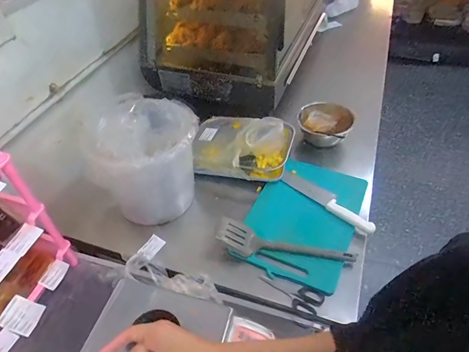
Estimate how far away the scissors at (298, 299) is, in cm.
72.5
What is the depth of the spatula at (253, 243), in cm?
79.1
